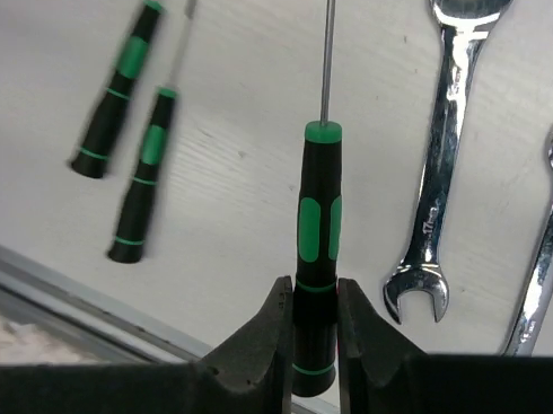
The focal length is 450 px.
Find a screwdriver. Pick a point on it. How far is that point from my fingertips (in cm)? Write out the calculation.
Where the fingertips would meet: at (314, 290), depth ~ 14.9 cm
Screwdriver: at (138, 205), depth ~ 23.9 cm
Ahead = object depth - fingertip depth = 23.9 - 14.9 = 9.0 cm
Right of the fingertips ~ -9.6 cm
Down from the fingertips ~ -3.1 cm
Distance = sqrt(ahead**2 + right**2 + down**2) = sqrt(9.0**2 + (-9.6)**2 + (-3.1)**2) = 13.5 cm
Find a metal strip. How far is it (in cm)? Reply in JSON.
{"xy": [29, 293], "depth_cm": 27.7}
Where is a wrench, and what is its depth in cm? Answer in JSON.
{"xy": [466, 20], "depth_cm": 20.4}
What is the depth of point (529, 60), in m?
0.20
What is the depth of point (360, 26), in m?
0.21
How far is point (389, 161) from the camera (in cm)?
22.4
